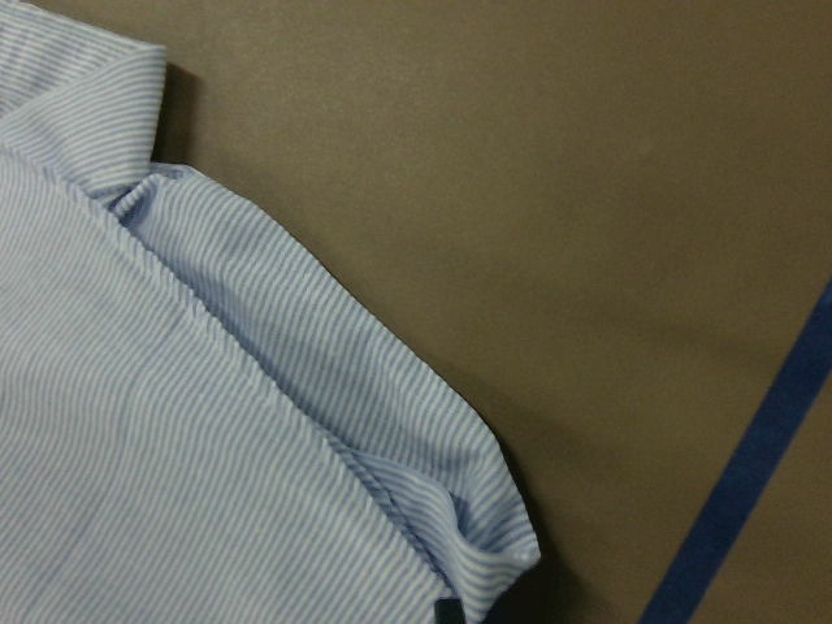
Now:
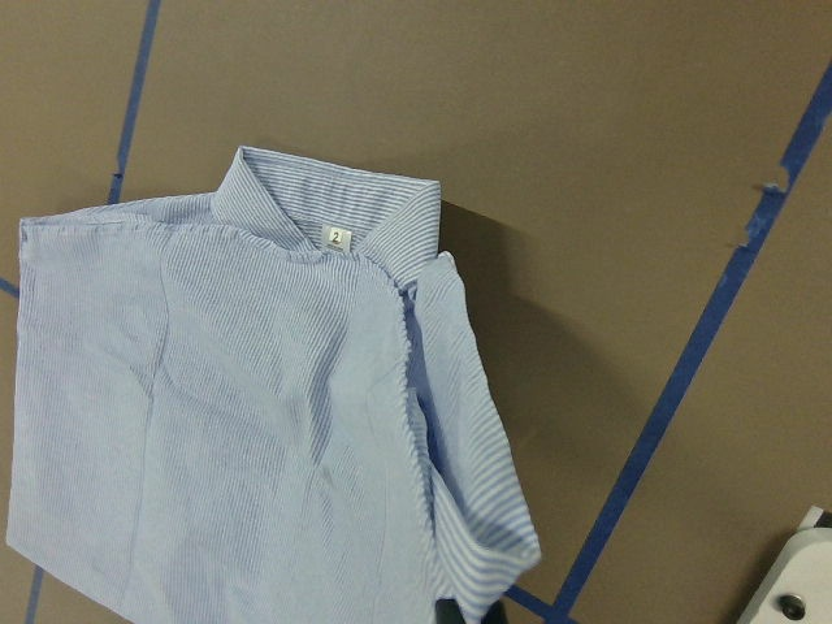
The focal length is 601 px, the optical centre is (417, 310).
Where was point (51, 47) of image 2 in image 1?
out of view
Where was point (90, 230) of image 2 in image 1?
out of view
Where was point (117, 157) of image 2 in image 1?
out of view
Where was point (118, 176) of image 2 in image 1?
out of view
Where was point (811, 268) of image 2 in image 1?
out of view
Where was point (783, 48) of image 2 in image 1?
out of view
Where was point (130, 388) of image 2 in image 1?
out of view
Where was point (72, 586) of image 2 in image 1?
out of view
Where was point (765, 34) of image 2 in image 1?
out of view
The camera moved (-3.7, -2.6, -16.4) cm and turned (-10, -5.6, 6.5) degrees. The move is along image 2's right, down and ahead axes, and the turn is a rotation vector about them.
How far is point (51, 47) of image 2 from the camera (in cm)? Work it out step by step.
Same point in image 1: out of view, so can't triangulate
Estimated depth ≈ 44.5 cm
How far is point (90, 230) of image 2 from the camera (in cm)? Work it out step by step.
Same point in image 1: out of view, so can't triangulate
Estimated depth ≈ 43.3 cm
